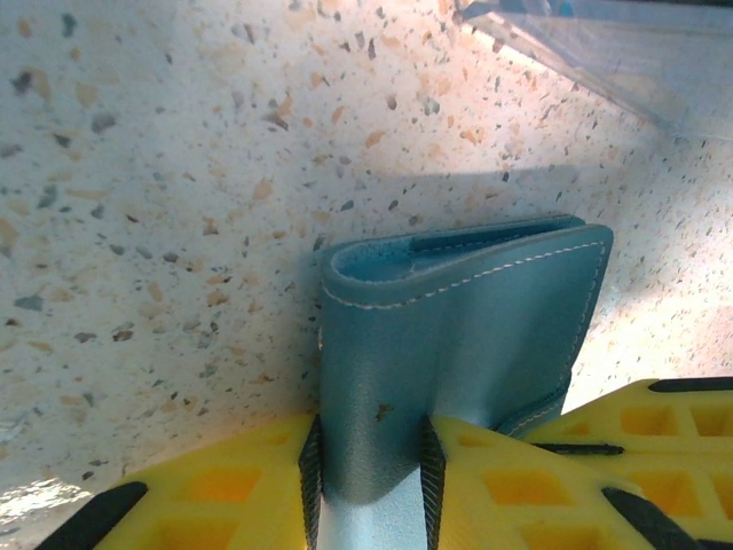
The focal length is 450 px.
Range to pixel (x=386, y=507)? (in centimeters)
9.5 centimeters

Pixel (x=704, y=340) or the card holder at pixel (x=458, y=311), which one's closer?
the card holder at pixel (x=458, y=311)

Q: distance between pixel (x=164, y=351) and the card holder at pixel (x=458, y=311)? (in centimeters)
5.0 centimeters

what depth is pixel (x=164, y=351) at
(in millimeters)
72 millimeters

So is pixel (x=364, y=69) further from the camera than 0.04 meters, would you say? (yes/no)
yes

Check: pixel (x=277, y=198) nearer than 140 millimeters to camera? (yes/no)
yes

